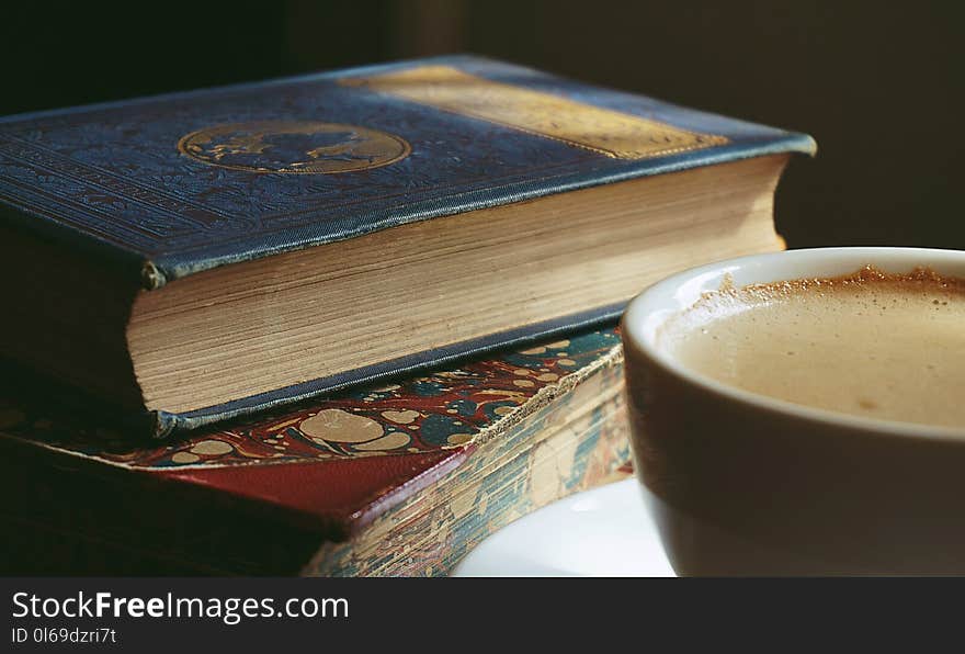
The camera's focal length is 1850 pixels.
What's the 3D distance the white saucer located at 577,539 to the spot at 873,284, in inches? 3 inches
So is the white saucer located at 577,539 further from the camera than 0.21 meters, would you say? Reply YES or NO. YES
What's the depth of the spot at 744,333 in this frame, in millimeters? 346 millimeters
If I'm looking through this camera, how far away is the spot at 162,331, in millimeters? 374 millimeters
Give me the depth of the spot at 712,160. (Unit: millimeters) 453 millimeters
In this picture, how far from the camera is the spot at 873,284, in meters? 0.36 meters
